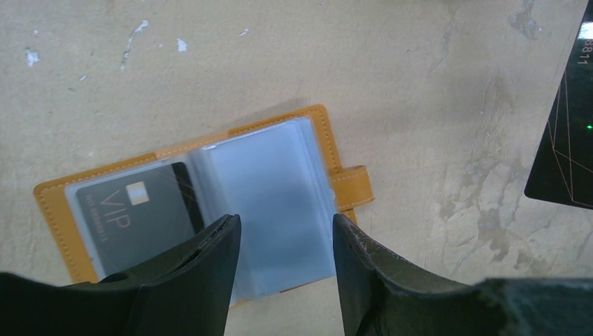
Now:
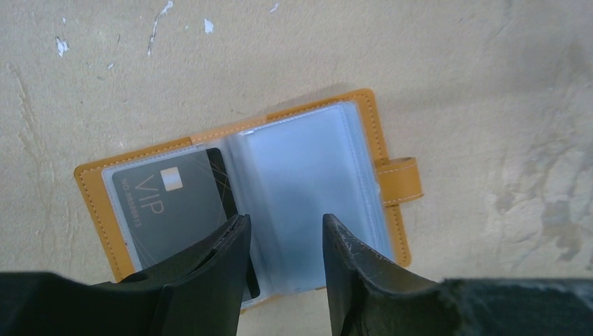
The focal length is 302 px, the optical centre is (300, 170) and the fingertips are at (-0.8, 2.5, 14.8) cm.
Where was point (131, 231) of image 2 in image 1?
[97, 246]
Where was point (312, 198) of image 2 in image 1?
[274, 206]
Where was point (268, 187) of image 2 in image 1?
[231, 199]
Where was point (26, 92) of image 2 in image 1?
out of view
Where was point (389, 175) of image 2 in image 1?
[342, 182]
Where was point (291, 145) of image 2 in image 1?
[254, 157]
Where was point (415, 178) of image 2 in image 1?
[366, 183]
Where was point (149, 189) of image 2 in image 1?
[114, 204]
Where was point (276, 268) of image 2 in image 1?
[242, 273]
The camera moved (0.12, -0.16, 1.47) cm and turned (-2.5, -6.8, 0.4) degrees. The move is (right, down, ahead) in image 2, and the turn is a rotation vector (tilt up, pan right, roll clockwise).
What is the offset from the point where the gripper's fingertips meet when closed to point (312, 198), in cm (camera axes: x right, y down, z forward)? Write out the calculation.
Match in image 1: (274, 206)
Lens distortion: small
With the camera's turn undone = (274, 206) rotated by (2.5, 6.8, -0.4) degrees = (310, 193)
Shift in y = 193 - 198 = -5 px, too small to triangulate
Estimated depth ≈ 15.5 cm
Right of the camera = (x - centre x) * depth / focal length = (312 - 300) * 15.5 / 302 = 0.6 cm
Down from the camera = (y - centre y) * depth / focal length = (198 - 170) * 15.5 / 302 = 1.4 cm
Offset = (right, down, depth) - fingertips = (0.6, 1.4, 15.5) - (-0.8, 2.5, 14.8) = (1.4, -1.1, 0.7) cm
Between the fingers? maybe
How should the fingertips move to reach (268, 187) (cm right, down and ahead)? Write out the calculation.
Match in image 1: (231, 199)
Lens distortion: small
With the camera's turn undone = (231, 199) rotated by (2.5, 6.8, -0.4) degrees = (268, 186)
Shift in y = 186 - 187 = -1 px, too small to triangulate
Estimated depth ≈ 15.5 cm
Right of the camera = (x - centre x) * depth / focal length = (268 - 300) * 15.5 / 302 = -1.6 cm
Down from the camera = (y - centre y) * depth / focal length = (187 - 170) * 15.5 / 302 = 0.9 cm
Offset = (right, down, depth) - fingertips = (-1.6, 0.9, 15.5) - (-0.8, 2.5, 14.8) = (-0.8, -1.6, 0.7) cm
Between the fingers? no
